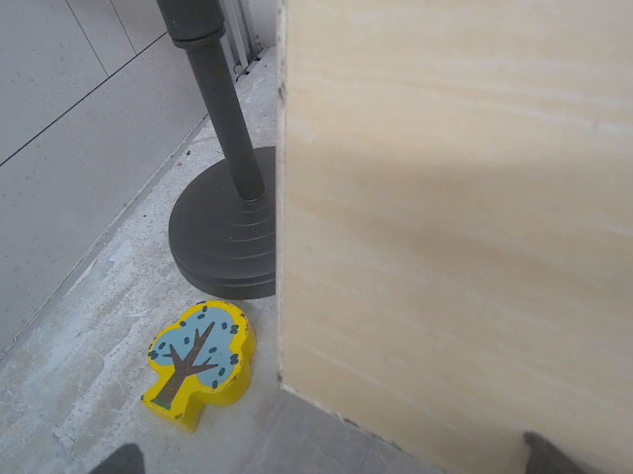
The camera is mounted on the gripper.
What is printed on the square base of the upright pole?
The pole's base is round rather than square, and no print can be seen on it.
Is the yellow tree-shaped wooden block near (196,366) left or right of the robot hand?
Left.
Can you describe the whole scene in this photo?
A toy block with a tree painted on it lies on a worn, pale floor near a wall. Behind it is a pole standing on a round base, and a large, flat, light-coloured panel fills the right side of the view. Dark, blurry tips poke in at the bottom edge.
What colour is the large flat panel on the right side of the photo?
The panel is a pale cream or beige colour.
